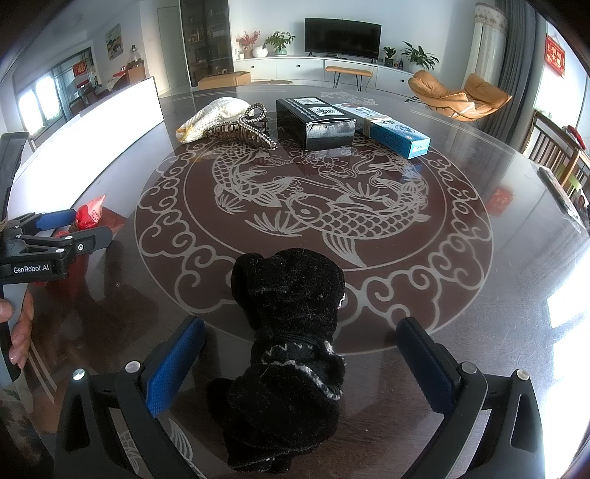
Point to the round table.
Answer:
[516, 258]

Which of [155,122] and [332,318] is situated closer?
[332,318]

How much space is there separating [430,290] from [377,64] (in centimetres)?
271.0

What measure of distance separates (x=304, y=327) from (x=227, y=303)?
0.054m

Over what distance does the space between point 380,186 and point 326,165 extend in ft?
0.173

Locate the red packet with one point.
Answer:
(89, 214)

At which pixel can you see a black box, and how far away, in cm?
(315, 123), 18.4 cm

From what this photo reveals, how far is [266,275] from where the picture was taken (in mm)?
86

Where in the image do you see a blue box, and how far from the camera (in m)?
(391, 131), 0.196 m

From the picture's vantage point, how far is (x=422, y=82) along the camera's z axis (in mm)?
1270

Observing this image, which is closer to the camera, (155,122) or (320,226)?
(320,226)

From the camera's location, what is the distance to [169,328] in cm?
10.7

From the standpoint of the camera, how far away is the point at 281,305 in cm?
8.4

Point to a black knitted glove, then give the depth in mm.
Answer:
(291, 332), 79 mm

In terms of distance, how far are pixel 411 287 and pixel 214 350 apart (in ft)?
0.376

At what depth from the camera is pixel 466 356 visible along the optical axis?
92 millimetres

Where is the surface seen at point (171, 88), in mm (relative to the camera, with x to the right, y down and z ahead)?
(-2169, -2808, 2660)

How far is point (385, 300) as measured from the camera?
4.60 inches

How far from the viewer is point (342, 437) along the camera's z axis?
0.075 metres

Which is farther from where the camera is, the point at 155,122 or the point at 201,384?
the point at 155,122

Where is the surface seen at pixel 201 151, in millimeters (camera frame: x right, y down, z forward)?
(-110, -115, 222)

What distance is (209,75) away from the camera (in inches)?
89.92
